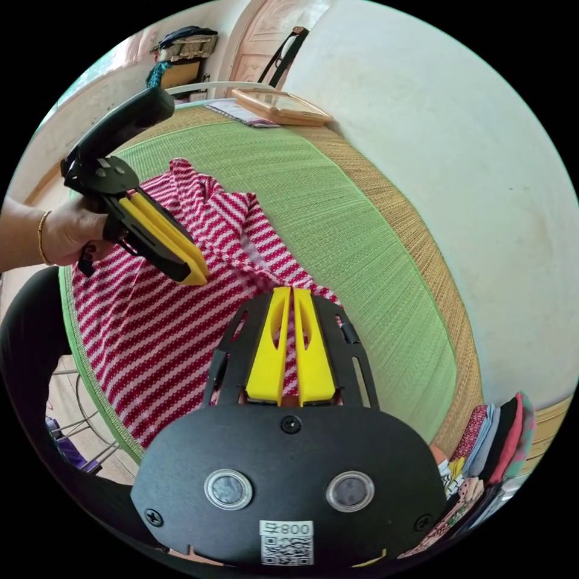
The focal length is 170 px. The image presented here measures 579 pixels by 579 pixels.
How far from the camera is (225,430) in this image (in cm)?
4.1

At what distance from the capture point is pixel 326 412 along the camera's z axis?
48 millimetres

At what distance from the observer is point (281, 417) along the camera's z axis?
46mm

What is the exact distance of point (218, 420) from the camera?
4.4cm

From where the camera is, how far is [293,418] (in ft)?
0.15

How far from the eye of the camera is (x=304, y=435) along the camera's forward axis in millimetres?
42

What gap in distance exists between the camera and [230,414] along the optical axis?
46mm

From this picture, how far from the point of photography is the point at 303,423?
4.5 cm
